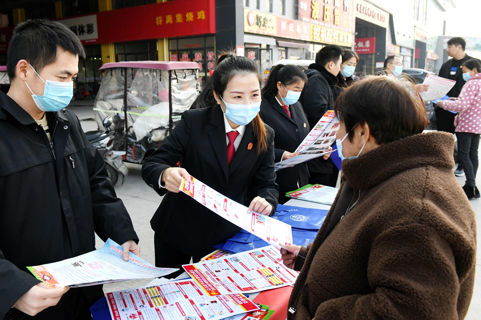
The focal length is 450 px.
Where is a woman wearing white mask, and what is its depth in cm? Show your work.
Location: (215, 163)
Opposite edges: (171, 276), (251, 60)
Size in the image = √((251 - 171)² + (276 - 60)²) = 230 px
Real size ≈ 100.2 cm
Distance from the camera = focal length × real size / size in the image = 450 × 100.2 / 230 = 196.0 cm
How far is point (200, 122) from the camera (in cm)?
195.7
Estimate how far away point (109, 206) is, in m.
1.720
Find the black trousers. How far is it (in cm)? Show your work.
Location: (171, 257)
Opposite edges: (154, 245), (198, 261)
Size in the image = √((198 - 154)² + (261 - 245)²) = 47 px
Real size ≈ 21.5 cm
Distance from the camera = focal length × real size / size in the image = 450 × 21.5 / 47 = 205.9 cm
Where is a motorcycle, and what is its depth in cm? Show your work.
Location: (107, 151)
Opposite edges: (102, 121), (121, 183)
Size in the image = √((121 - 102)² + (183 - 121)²) = 65 px
Real size ≈ 66.3 cm
Distance from the camera = focal length × real size / size in the image = 450 × 66.3 / 65 = 459.0 cm
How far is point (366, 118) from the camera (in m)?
1.266
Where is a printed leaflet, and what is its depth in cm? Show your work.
Location: (96, 269)
Opposite edges: (31, 272), (177, 269)
Size in the image = √((177 - 31)² + (272 - 269)²) = 146 px
Real size ≈ 46.1 cm
Distance from the camera = focal length × real size / size in the image = 450 × 46.1 / 146 = 142.1 cm
